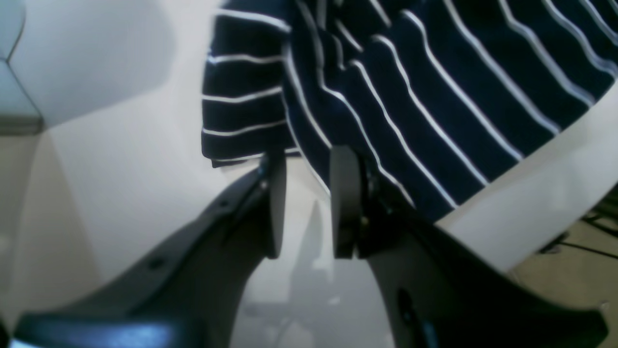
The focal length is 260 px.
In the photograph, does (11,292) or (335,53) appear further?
(11,292)

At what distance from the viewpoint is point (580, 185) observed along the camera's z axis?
0.186 meters

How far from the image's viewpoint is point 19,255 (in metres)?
0.296

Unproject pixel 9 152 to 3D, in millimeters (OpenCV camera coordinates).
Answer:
(-336, -27, 282)

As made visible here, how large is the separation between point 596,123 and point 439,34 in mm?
125

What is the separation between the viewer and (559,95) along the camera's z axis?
6.90 inches

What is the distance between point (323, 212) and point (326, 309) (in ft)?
0.294

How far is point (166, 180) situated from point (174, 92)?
82 mm

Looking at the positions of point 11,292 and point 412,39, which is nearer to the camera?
point 412,39

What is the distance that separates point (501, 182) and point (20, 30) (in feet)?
1.551

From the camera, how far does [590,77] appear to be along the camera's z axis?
170mm

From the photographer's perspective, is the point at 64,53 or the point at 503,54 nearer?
the point at 503,54

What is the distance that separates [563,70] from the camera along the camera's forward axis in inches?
6.80

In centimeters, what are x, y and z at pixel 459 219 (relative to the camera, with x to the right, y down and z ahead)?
(11.4, 3.3, 20.4)

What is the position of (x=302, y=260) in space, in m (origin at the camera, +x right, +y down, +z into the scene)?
(-0.010, 0.073, 0.230)

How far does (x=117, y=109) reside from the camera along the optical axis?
24.6 centimetres

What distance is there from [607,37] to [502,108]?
7.4 centimetres

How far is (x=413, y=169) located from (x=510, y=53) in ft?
0.331

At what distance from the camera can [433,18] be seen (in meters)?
0.183

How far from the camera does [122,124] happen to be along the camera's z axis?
0.248 m

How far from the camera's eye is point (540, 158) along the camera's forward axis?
0.188 m
